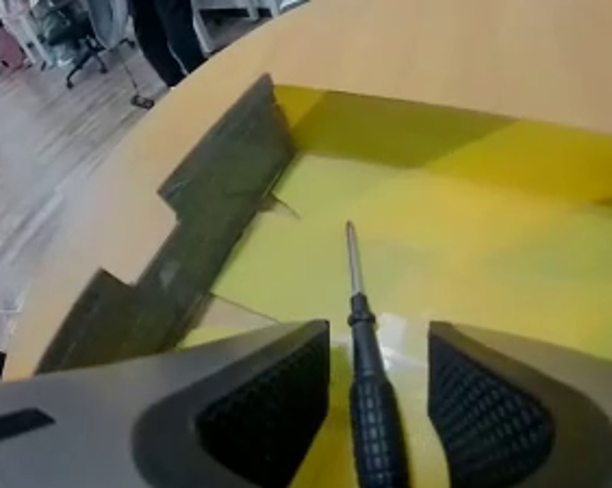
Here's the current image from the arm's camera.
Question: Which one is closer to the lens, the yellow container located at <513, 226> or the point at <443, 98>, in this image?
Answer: yellow container located at <513, 226>

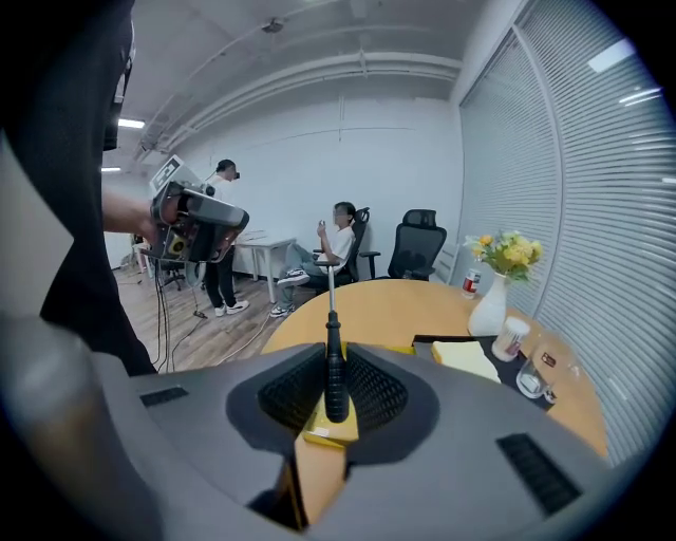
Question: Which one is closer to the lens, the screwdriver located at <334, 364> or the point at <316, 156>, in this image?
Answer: screwdriver located at <334, 364>

